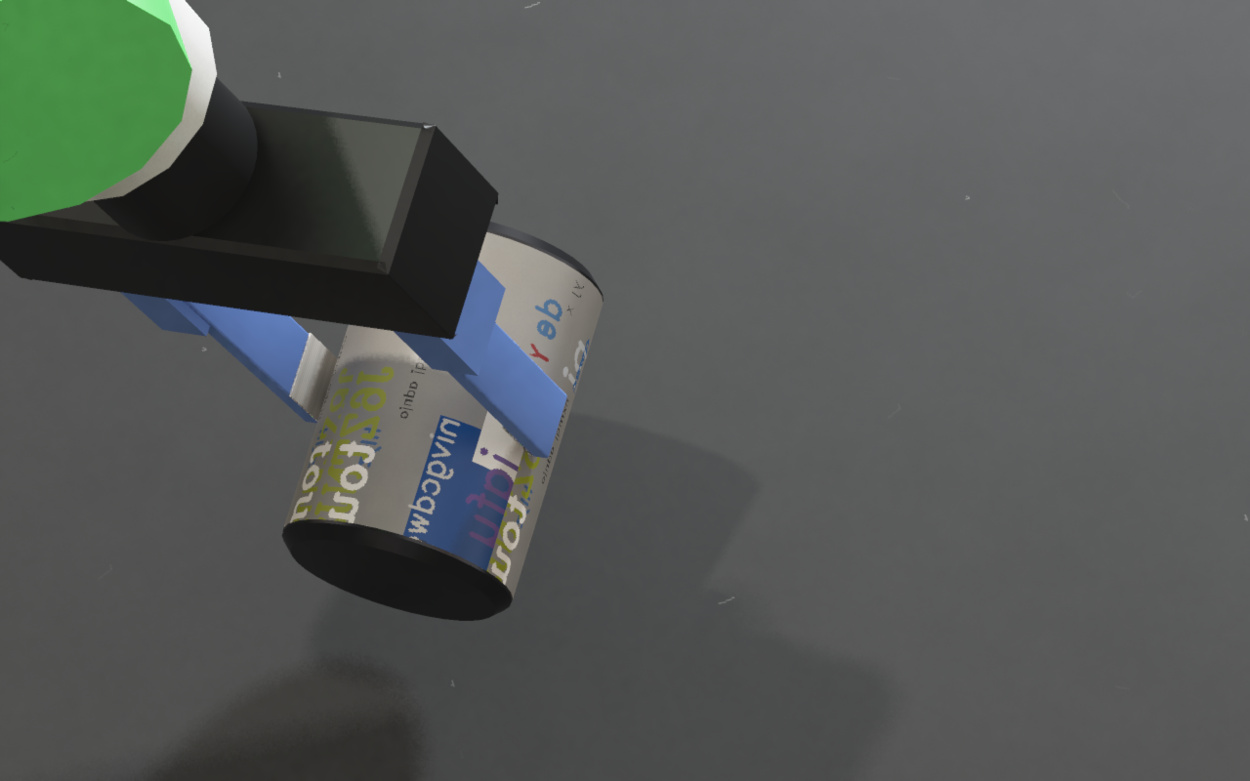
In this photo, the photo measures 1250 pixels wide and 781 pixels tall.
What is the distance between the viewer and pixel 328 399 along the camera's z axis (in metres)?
1.70

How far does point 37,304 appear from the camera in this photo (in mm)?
1847

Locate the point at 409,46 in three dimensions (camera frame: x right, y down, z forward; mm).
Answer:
(-75, -120, 1917)

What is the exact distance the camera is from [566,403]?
1.71 m

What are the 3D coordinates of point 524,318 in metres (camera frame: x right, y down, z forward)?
(-0.031, -0.022, 1.688)

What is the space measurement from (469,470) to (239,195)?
168 millimetres

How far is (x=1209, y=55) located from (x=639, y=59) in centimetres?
19.8

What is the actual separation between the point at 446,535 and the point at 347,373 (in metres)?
0.07

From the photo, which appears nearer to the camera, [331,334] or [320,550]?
[320,550]

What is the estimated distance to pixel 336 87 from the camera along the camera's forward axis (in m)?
1.91

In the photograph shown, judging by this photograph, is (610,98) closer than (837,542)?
No

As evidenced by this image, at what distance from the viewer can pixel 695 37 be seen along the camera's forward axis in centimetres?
192.0

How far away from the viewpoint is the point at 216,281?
156.7 cm

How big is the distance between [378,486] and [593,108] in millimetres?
272

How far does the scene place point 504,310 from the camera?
5.529 ft

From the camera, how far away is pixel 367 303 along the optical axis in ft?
5.07

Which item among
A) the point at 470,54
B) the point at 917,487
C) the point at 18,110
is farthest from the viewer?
the point at 470,54

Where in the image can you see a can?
(436, 456)
